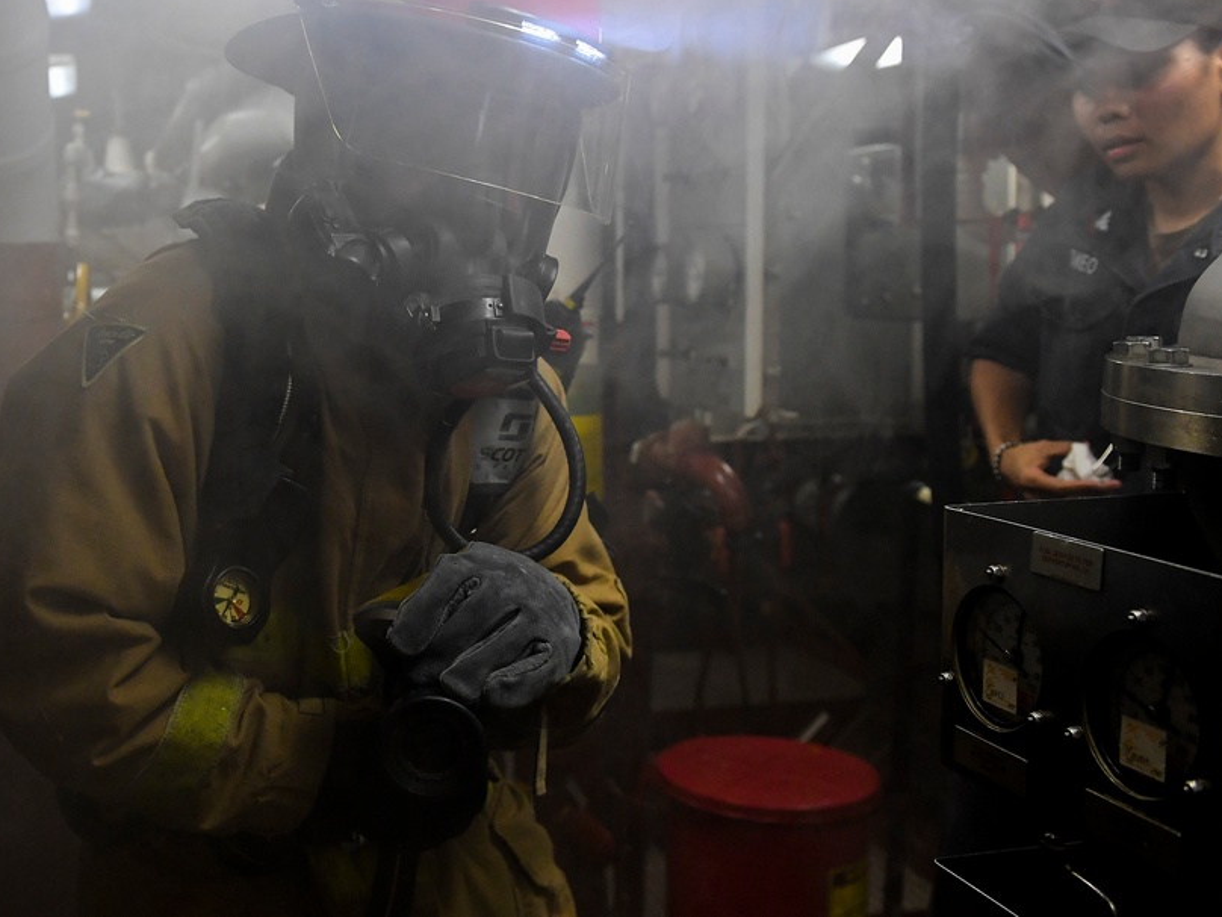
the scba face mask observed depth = 1.22 m.
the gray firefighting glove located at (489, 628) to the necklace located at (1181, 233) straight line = 0.92 m.
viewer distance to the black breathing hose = 1.25 m.
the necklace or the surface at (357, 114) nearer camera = The surface at (357, 114).
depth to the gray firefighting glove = 1.15 m.
